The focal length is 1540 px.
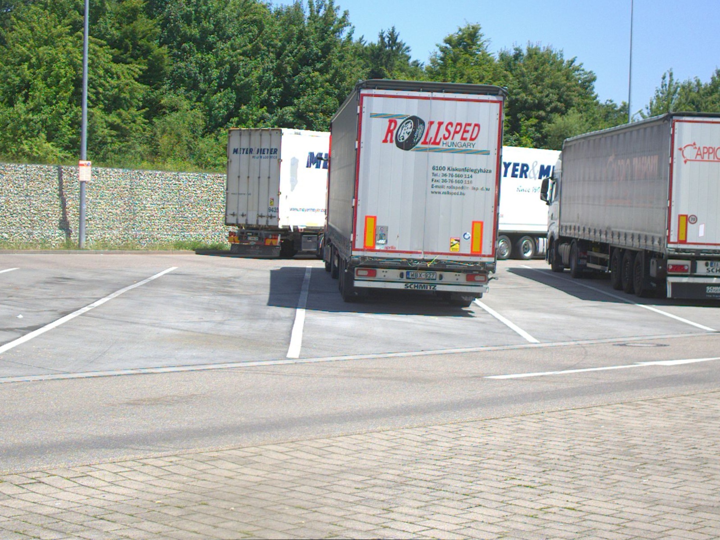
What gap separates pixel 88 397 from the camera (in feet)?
46.3

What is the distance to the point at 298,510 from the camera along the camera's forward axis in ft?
25.2

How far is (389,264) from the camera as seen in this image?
87.7ft

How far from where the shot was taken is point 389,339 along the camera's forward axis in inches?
869

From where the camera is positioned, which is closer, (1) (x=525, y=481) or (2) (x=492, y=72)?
(1) (x=525, y=481)

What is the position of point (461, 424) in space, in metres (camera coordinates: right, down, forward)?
(0.73, 1.10, 11.06)

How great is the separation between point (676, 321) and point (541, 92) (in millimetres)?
44055

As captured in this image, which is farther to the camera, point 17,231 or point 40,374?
point 17,231

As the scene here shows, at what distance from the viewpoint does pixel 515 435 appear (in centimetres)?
1074

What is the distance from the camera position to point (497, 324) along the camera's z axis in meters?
25.5

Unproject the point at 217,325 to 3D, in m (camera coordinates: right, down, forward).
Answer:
(-2.13, 0.82, 22.93)

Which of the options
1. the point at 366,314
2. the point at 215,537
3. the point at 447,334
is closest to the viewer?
the point at 215,537

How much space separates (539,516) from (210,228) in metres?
44.8

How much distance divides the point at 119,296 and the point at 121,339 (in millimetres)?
7346

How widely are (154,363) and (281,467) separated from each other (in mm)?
8996

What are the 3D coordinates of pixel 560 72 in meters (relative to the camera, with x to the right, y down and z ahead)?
(9.25, -9.06, 71.20)

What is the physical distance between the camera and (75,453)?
33.5ft

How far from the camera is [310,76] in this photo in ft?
197

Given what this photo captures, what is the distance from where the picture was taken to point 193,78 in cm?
5606

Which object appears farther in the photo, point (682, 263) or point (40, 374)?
point (682, 263)

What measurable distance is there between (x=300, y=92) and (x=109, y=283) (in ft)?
96.3

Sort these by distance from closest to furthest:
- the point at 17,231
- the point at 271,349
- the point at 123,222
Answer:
the point at 271,349 < the point at 17,231 < the point at 123,222

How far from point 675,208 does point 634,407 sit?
2060 centimetres
